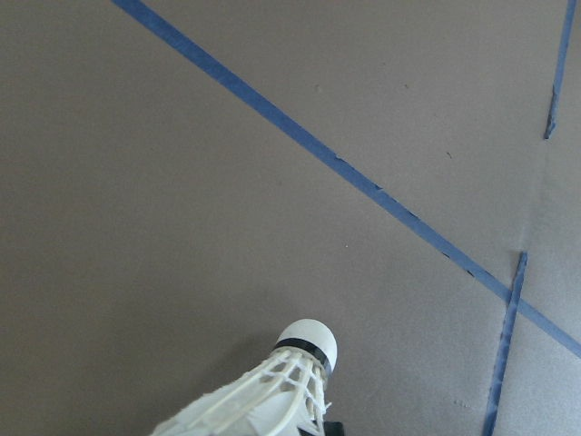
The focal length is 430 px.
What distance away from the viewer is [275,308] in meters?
0.21

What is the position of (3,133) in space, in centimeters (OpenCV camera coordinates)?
(-11.3, -3.6, 16.7)

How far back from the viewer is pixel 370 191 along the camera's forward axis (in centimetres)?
25.6

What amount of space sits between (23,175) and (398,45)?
0.799 feet

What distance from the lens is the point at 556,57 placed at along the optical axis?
0.40 m

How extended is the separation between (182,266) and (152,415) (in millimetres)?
63

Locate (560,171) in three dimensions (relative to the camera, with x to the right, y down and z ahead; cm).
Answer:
(23.5, -4.7, 37.0)

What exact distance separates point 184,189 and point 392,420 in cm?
16.7

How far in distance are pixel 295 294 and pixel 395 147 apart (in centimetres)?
12.1

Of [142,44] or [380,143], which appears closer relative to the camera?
[142,44]

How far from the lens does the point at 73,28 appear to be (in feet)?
0.62

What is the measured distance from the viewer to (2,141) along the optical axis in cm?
16.7

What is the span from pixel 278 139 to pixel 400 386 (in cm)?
15.4

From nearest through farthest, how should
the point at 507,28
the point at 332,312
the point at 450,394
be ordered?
the point at 332,312 < the point at 450,394 < the point at 507,28

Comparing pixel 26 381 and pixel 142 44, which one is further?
pixel 142 44

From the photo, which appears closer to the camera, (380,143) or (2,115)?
(2,115)

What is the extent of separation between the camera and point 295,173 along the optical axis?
0.23 m

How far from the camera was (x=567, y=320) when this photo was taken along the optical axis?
0.33 m

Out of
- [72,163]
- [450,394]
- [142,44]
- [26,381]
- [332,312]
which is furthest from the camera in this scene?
[450,394]

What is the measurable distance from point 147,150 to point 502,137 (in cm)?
27.3

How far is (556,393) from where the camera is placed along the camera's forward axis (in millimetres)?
310

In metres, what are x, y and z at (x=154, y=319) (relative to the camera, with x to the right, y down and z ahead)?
(-0.058, 0.040, 0.183)

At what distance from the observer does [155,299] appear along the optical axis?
0.605 ft
